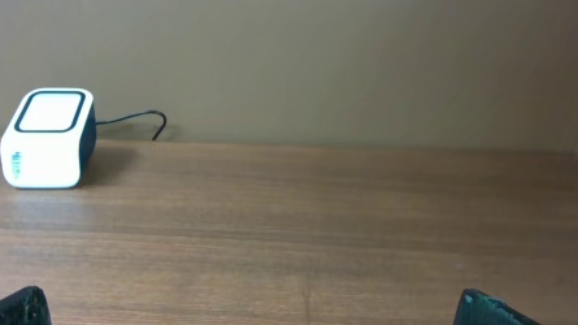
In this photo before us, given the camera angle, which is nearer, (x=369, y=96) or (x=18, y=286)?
(x=18, y=286)

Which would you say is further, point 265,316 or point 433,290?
point 433,290

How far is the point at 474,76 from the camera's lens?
61.3 cm

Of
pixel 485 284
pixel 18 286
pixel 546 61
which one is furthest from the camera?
pixel 546 61

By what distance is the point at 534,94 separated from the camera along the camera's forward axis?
63.2 cm

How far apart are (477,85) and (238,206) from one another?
38.9cm

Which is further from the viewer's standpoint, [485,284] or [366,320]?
[485,284]

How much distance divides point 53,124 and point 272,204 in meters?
0.274

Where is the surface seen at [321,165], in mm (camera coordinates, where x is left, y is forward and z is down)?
(-43, 579, 4)

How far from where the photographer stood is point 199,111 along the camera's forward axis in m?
0.607

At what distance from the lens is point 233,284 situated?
1.193 feet

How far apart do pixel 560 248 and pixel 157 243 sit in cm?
40.6

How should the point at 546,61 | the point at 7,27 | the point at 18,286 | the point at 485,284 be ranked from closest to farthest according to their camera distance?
1. the point at 18,286
2. the point at 485,284
3. the point at 7,27
4. the point at 546,61

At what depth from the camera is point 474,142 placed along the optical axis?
65.8cm

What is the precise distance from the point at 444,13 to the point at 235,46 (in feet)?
0.923

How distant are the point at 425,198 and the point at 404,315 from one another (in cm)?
20.4

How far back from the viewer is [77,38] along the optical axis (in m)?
0.549

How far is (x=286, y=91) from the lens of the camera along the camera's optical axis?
60.3 cm

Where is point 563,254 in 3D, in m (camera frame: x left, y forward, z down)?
(-0.273, 0.447, 0.092)

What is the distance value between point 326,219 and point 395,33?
28.1 cm

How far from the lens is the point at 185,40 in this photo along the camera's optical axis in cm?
56.1

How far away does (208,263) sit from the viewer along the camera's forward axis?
38.4cm

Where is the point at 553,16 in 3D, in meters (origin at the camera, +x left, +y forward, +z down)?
(-0.351, 0.586, -0.195)
